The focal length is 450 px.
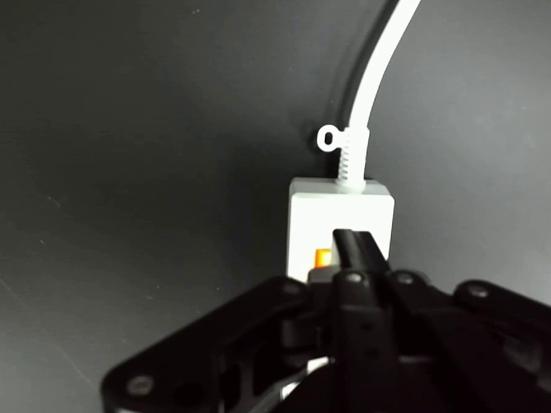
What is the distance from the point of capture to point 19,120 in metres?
0.25

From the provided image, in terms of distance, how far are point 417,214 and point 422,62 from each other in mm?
82

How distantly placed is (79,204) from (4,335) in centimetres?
10.6

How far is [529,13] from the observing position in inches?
8.82

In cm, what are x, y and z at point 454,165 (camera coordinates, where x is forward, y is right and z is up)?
(24.5, 9.7, 2.2)

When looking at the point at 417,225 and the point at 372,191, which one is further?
the point at 417,225

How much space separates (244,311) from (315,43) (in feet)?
0.55

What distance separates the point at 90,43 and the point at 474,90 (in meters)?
0.20

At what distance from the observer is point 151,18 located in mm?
233

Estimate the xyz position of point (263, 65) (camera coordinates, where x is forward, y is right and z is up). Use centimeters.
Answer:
(23.6, -0.6, 7.4)

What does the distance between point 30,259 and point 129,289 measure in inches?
2.44

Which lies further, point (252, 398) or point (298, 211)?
point (298, 211)

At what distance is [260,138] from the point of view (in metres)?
0.25

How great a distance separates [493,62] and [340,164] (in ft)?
0.31

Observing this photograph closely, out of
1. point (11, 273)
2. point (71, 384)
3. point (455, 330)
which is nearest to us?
point (455, 330)

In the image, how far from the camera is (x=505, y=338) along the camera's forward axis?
116 mm

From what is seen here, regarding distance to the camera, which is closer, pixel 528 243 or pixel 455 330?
pixel 455 330

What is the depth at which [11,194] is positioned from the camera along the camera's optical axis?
26.1 centimetres

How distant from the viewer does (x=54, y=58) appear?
240 mm

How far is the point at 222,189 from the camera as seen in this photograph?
255 millimetres

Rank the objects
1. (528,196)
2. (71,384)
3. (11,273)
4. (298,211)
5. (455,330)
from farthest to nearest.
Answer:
1. (71,384)
2. (11,273)
3. (528,196)
4. (298,211)
5. (455,330)

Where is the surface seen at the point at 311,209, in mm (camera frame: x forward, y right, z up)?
(220, 18, -1)

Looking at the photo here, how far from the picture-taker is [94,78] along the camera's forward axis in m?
0.24
